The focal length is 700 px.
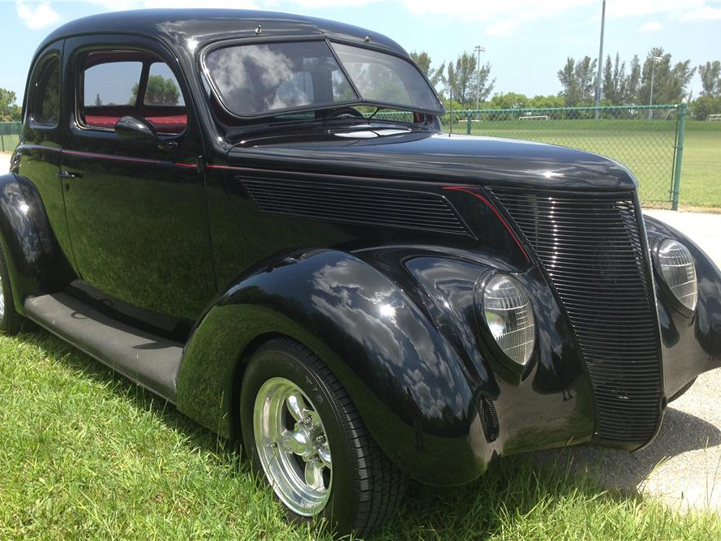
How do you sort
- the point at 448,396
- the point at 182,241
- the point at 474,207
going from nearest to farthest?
1. the point at 448,396
2. the point at 474,207
3. the point at 182,241

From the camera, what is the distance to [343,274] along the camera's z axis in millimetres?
2363

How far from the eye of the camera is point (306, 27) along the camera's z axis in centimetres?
358

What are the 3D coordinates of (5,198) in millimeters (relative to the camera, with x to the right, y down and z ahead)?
(-2181, -443, 4271)

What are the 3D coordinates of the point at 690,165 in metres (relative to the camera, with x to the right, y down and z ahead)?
(9.61, -3.05, 20.39)

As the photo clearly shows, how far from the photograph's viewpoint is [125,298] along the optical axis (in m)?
3.80

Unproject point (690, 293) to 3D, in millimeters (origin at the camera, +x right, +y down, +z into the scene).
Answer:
(1341, 92, 2845)

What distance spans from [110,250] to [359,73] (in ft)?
5.39

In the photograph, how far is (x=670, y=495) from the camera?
9.13ft

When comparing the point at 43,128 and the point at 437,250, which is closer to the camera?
the point at 437,250

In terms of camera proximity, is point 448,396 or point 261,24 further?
point 261,24

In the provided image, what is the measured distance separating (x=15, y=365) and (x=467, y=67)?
66.1 metres

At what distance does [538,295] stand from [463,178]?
1.61ft

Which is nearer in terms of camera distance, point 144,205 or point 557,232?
point 557,232

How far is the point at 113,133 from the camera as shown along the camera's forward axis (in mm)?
3640

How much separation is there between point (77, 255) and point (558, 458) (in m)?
2.86

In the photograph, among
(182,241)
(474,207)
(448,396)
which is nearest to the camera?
(448,396)

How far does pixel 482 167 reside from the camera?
2.50m

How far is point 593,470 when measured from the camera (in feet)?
9.66

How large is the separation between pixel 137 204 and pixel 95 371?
1.06 meters

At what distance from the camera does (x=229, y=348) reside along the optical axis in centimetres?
262

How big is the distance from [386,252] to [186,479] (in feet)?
3.92

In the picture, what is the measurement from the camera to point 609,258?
7.96 ft
